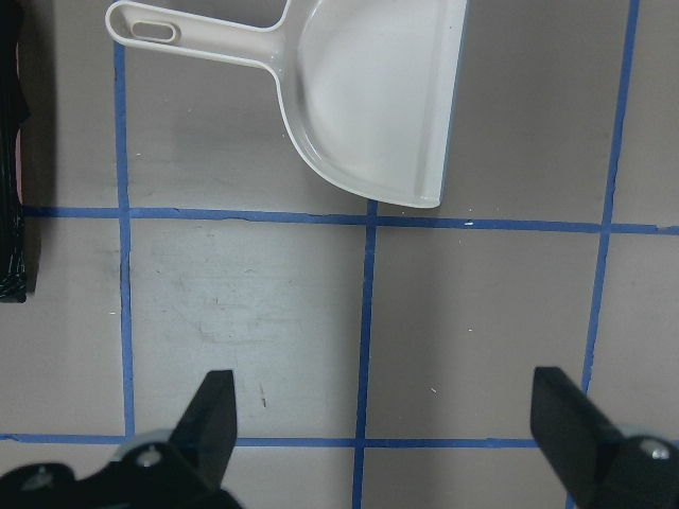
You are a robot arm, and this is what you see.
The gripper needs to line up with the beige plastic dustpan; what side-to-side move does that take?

4 mm left.

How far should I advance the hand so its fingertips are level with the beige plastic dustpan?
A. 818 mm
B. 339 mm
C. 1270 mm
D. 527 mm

B

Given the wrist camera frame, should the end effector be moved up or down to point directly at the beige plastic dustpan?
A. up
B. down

A

